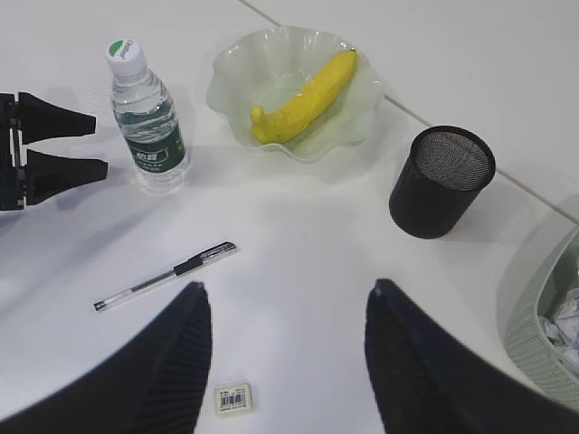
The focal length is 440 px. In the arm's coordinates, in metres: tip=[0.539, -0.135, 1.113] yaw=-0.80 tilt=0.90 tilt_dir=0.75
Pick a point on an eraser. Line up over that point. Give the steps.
Eraser: at (233, 398)
Spot straight below the gripper: (269, 389)
Offset right in the picture ≈ -0.032 m
Offset up in the picture ≈ -0.008 m
Picture right, in the arm's axes = (cos(yaw), sin(yaw)) = (cos(-0.80), sin(-0.80)) = (0.697, -0.717)
Picture up, in the arm's axes = (-sin(yaw), cos(yaw)) = (0.717, 0.697)
Move = offset right · picture right + offset up · picture up = -0.032 · (0.697, -0.717) + (-0.008) · (0.717, 0.697) = (-0.028, 0.017) m
Target = tip + move = (0.539, -0.135) + (-0.028, 0.017) = (0.511, -0.118) m
Length of the move = √((-0.028)² + 0.017²) = 0.033 m
Lined up before moving (within 0.02 m)? 0.033 ≥ 0.02, so no
